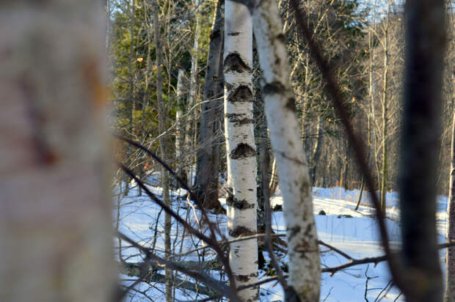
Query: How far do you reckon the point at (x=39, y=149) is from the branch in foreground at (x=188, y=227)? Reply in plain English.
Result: My estimate is 0.85 m.
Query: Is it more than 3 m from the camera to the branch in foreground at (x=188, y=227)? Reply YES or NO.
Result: NO
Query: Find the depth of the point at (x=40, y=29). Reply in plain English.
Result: It's 1.92 m away.
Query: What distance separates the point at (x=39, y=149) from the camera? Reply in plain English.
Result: It's 1.92 m away.
